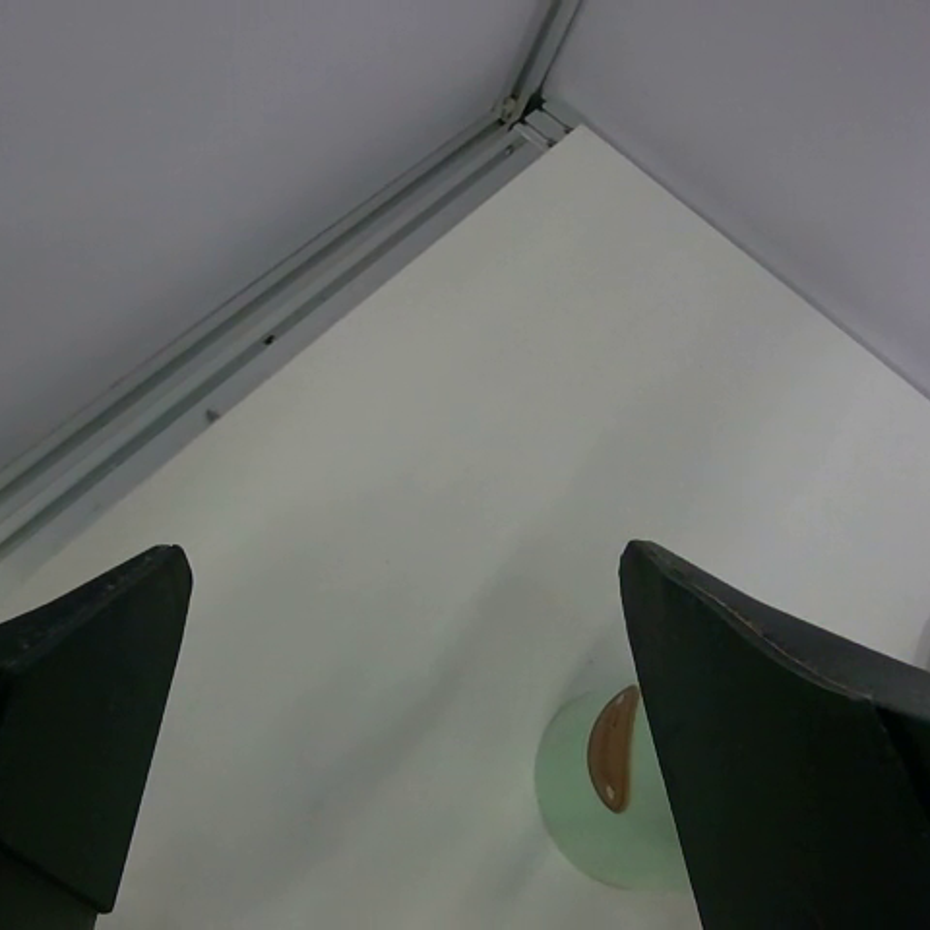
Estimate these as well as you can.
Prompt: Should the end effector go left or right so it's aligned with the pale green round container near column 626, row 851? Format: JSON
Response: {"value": "right"}

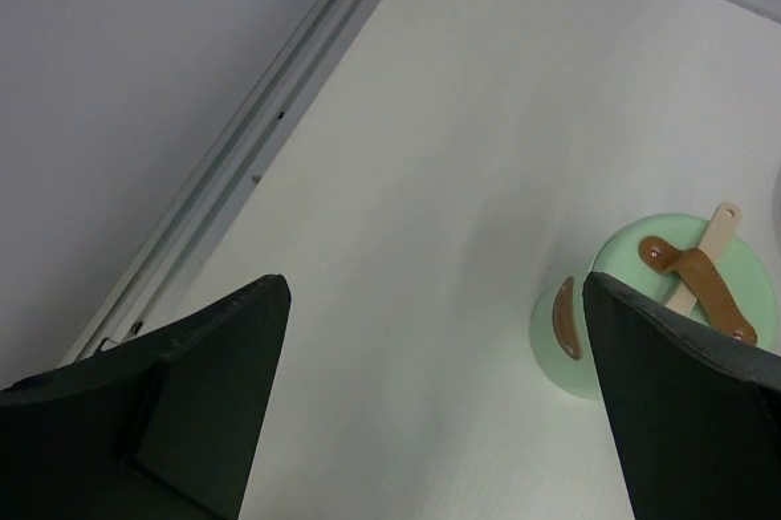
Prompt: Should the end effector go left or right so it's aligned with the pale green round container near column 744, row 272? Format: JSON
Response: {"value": "right"}

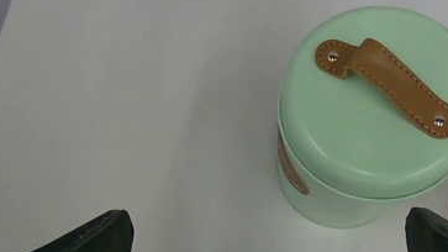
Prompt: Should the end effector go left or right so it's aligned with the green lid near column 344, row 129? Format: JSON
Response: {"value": "right"}

